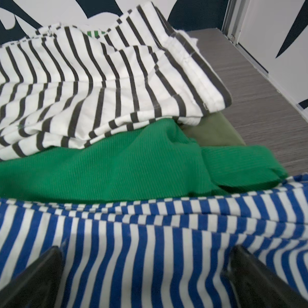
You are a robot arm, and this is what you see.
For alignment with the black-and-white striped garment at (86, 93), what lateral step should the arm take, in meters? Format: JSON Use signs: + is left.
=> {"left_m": 0.078}
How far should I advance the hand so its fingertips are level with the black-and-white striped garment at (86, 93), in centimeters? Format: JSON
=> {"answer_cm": 14.0}
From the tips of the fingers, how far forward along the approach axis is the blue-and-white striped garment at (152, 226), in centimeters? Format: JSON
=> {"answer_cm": 1.2}
